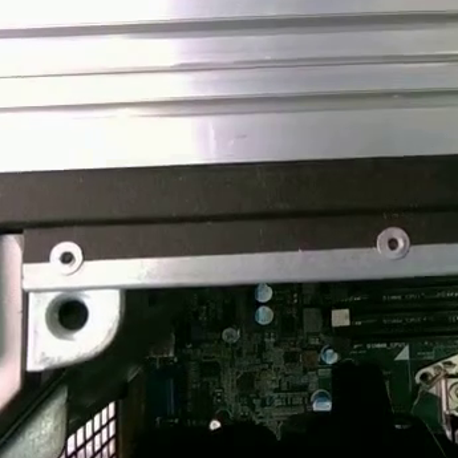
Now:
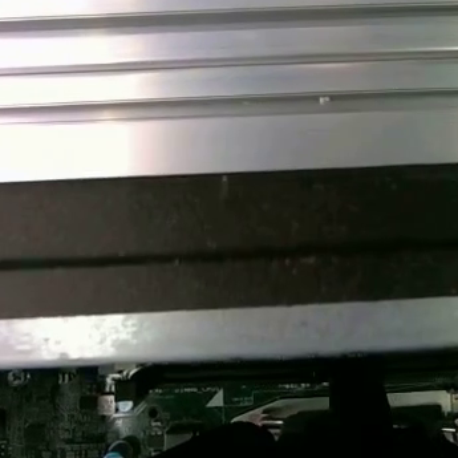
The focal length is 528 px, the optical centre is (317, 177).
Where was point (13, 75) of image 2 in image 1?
[192, 70]
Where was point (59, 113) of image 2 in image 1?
[233, 105]
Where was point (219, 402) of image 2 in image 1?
[406, 356]
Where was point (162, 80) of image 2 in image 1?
[326, 75]
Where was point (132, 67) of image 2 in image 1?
[298, 63]
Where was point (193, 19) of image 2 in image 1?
[352, 21]
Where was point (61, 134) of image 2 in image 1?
[236, 124]
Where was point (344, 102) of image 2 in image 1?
out of view
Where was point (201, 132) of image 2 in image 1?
[361, 122]
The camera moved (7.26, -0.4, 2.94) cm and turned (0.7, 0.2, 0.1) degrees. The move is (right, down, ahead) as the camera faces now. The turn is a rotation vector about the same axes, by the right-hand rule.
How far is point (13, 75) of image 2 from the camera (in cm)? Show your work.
In image 1: (192, 70)
Lens distortion: small
With the camera's turn undone = (192, 70) rotated by (-0.7, -0.2, -0.1) degrees = (190, 77)
Shift in x = 190 − 13 = 177 px
Pixels from centre = 190 − 317 = -127 px
Depth = (focal length × move right − pixels from centre × move ahead) ÷ shift = (528 × 7.26 − (-127) × 2.94) ÷ 177 = (3833.28 − (-373.38)) ÷ 177 = 4206.66 ÷ 177 = 23.8 cm
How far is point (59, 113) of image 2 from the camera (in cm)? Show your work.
In image 1: (233, 105)
Lens distortion: small
With the camera's turn undone = (233, 105) rotated by (-0.7, -0.2, -0.1) degrees = (231, 112)
Shift in x = 231 − 59 = 172 px
Pixels from centre = 231 − 317 = -86 px
Depth = (focal length × move right − pixels from centre × move ahead) ÷ shift = (528 × 7.26 − (-86) × 2.94) ÷ 172 = (3833.28 − (-252.84)) ÷ 172 = 4086.12 ÷ 172 = 23.8 cm
